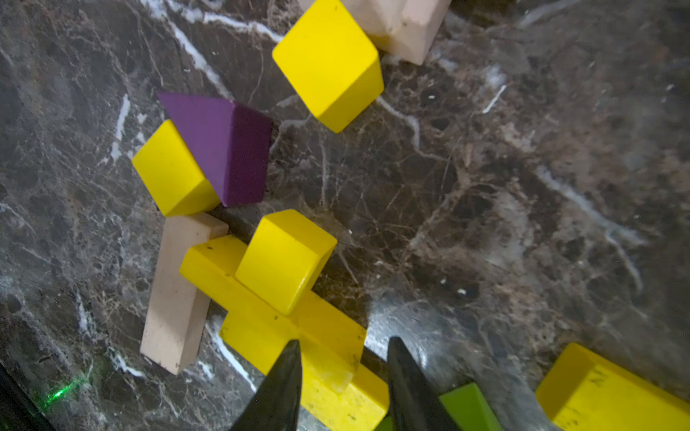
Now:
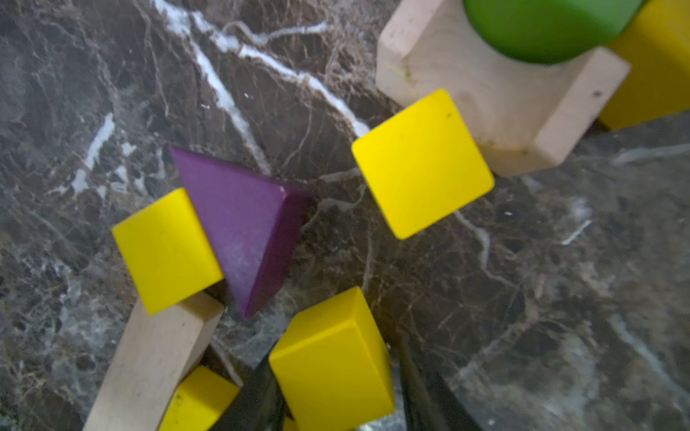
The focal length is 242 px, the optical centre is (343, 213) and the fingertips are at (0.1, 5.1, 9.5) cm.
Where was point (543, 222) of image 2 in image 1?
[462, 97]
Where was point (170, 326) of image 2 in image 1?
[189, 236]
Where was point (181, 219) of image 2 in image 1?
[171, 141]
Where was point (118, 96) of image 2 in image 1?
[128, 79]
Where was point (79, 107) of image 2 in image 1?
[106, 95]
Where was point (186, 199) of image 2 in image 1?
[172, 126]
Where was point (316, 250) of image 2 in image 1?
[284, 164]
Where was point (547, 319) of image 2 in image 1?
[479, 182]
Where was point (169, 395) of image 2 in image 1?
[196, 288]
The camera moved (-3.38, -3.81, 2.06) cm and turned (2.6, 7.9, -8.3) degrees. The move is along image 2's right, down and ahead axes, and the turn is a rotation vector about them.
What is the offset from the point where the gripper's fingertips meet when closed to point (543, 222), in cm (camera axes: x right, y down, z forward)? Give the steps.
Match in image 1: (462, 97)
Lens distortion: small
Corrected for the turn = (462, 97) rotated by (-2.6, -7.9, 8.3) degrees = (435, 131)
Shift in x = 435 - 543 = -108 px
Pixels from centre = 435 - 343 = 92 px
Depth = (focal length · move right - pixels from centre · move ahead) / shift = (242 · (-3.38) - 92 · 2.06) / (-108) = (-817.96 - 189.52) / (-108) = -1007.48 / (-108) = 9.3 cm
Right of the camera = (x - centre x) · depth / focal length = (543 - 343) · 9.3 / 242 = 7.7 cm
Down from the camera = (y - centre y) · depth / focal length = (222 - 213) · 9.3 / 242 = 0.3 cm
Offset = (right, down, depth) - fingertips = (7.7, 0.3, 9.3) - (0.1, 5.1, 9.5) = (7.6, -4.8, -0.2) cm
Between the fingers? no
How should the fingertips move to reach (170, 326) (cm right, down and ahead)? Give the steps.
Match in image 1: (189, 236)
Lens distortion: small
Corrected for the turn = (189, 236) rotated by (-2.6, -7.9, 8.3) degrees = (134, 223)
Shift in y = 223 - 326 = -103 px
Pixels from centre = 223 - 213 = 10 px
Depth = (focal length · move down - pixels from centre · move ahead) / shift = (242 · (-3.81) - 10 · 2.06) / (-103) = (-922.02 - 20.6) / (-103) = -942.62 / (-103) = 9.2 cm
Right of the camera ≈ -6.6 cm
Down from the camera ≈ 4.0 cm
Offset = (right, down, depth) - fingertips = (-6.6, 4.0, 9.2) - (0.1, 5.1, 9.5) = (-6.7, -1.1, -0.3) cm
Between the fingers? no
